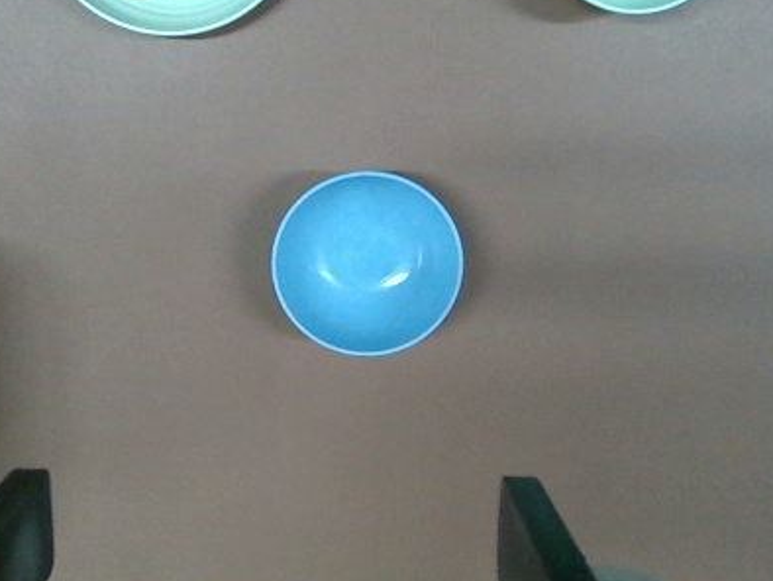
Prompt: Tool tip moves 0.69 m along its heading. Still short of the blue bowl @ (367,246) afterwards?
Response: No

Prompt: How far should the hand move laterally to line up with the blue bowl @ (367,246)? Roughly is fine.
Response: Right 0.04 m

